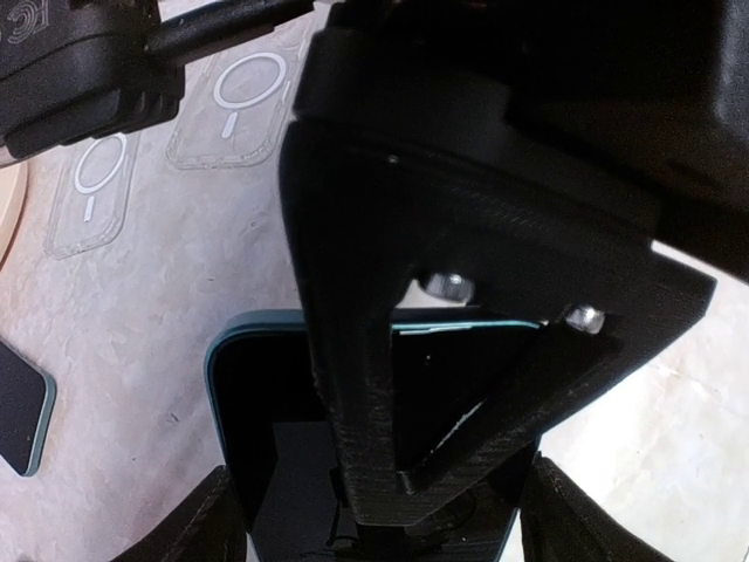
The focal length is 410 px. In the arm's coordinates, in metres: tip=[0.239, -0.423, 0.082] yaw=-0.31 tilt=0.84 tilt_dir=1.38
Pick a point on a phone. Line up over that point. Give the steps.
Phone: at (27, 391)
Where the gripper would land: (380, 486)
Offset right in the picture ≈ -0.232 m
Offset up in the picture ≈ 0.023 m
Picture right, in the arm's axes = (cos(yaw), sin(yaw)) = (cos(-0.31), sin(-0.31)) = (0.952, -0.305)
Picture up, in the arm's axes = (-sin(yaw), cos(yaw)) = (0.305, 0.952)
Move = offset right × picture right + offset up × picture up = -0.232 × (0.952, -0.305) + 0.023 × (0.305, 0.952) = (-0.214, 0.093) m
New position = tip + move = (0.239, -0.423) + (-0.214, 0.093) = (0.025, -0.330) m
Length of the move = √((-0.214)² + 0.093²) = 0.233 m
Lined up before the move (within 0.02 m)? 0.233 ≥ 0.02, so no
